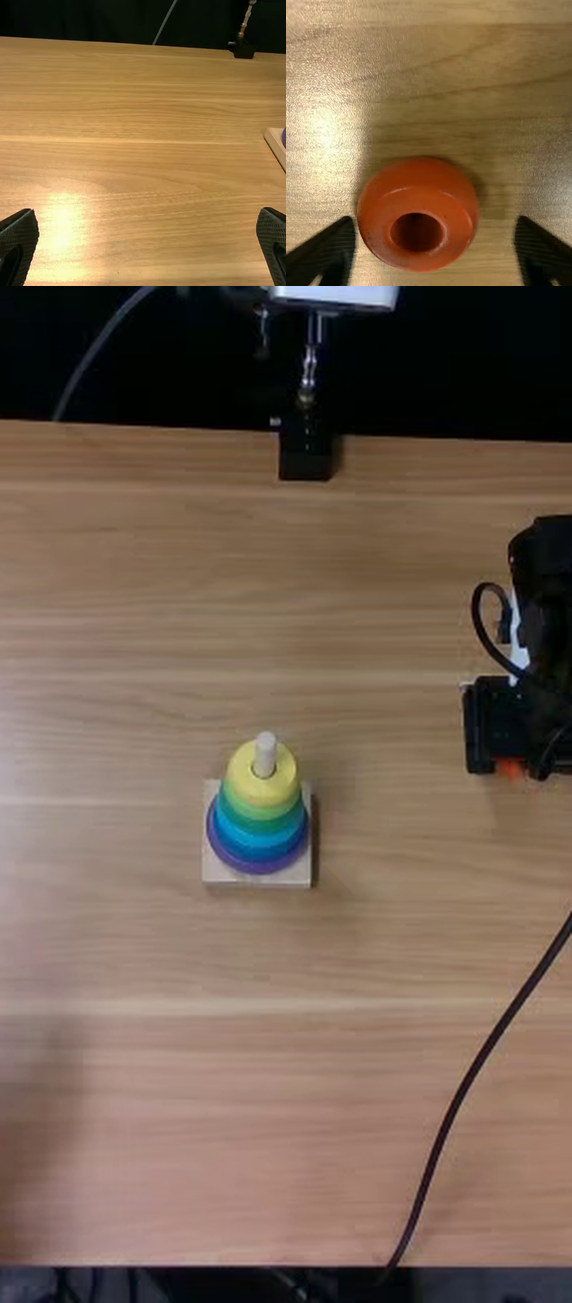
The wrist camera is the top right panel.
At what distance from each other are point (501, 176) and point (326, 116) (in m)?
0.07

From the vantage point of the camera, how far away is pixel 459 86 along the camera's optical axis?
76mm

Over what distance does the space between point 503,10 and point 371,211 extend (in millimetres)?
73

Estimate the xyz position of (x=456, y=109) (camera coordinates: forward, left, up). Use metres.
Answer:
(0.079, -0.010, 0.011)

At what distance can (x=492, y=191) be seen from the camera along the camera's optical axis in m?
0.09

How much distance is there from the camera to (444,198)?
0.07m

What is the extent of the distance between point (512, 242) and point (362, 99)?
0.290 ft

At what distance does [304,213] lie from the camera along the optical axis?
9.8cm

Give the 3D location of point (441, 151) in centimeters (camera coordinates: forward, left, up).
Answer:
(8.6, -0.5, -0.3)

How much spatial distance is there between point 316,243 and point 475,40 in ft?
0.26

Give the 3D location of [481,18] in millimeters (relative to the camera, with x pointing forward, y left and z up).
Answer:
(68, -16, 37)

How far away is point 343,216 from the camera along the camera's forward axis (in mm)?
98

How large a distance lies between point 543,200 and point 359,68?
86 mm

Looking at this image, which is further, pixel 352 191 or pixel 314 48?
pixel 352 191

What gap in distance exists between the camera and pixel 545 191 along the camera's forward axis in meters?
0.09

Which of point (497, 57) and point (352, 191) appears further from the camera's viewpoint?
point (352, 191)

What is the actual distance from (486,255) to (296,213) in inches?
3.42

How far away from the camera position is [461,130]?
0.08 metres

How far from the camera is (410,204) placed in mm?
71

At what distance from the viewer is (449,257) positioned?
0.08m
